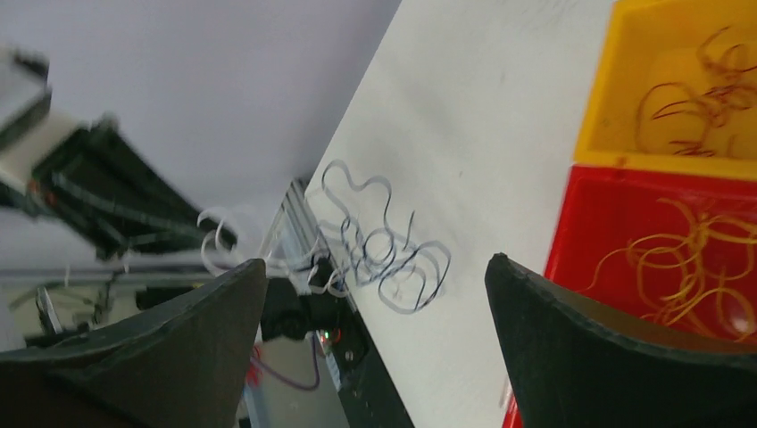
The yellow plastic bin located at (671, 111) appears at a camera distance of 30 cm.
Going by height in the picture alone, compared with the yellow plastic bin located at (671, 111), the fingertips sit lower.
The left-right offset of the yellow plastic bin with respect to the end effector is 23 cm to the right.
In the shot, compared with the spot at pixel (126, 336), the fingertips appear higher.
